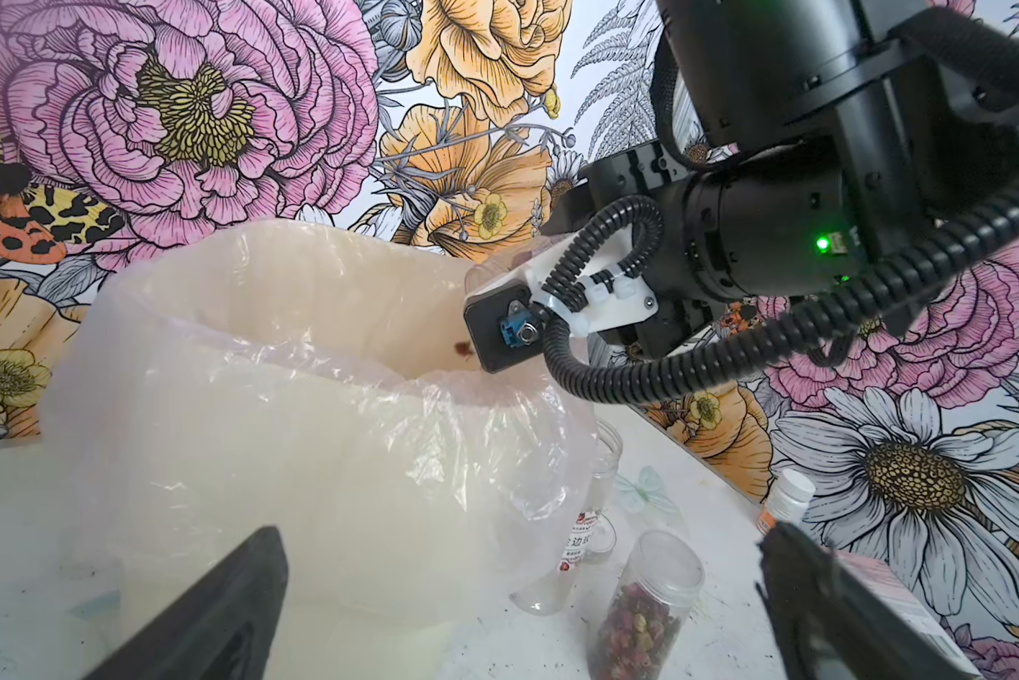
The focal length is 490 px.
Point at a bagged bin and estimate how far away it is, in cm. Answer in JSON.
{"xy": [269, 386], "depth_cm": 19.2}
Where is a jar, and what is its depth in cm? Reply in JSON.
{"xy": [663, 575], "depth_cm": 36.7}
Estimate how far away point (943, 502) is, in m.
0.626
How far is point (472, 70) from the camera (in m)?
0.630
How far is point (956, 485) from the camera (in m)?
0.618
